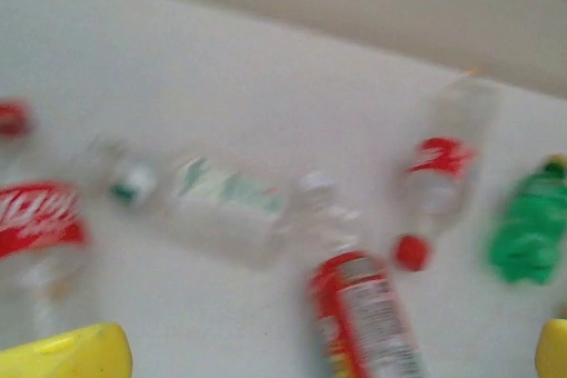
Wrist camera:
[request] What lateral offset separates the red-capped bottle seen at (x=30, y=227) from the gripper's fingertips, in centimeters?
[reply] left by 17.8 cm
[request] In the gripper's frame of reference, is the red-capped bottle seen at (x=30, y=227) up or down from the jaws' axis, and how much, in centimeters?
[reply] down by 6.4 cm
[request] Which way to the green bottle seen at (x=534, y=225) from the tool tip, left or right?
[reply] right
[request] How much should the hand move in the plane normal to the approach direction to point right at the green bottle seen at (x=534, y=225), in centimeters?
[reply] right by 18.9 cm and down by 13.7 cm
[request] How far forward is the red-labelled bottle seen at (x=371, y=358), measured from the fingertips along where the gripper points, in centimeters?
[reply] around 13.5 cm
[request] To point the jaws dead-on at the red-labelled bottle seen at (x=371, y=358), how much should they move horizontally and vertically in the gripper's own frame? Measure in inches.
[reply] right by 1.1 in and down by 6.0 in
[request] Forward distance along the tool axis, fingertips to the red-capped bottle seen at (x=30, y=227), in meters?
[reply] around 0.149 m
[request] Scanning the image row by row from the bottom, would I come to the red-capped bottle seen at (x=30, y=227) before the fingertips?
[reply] no
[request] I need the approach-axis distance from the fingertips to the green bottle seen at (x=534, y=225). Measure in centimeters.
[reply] around 27.6 cm
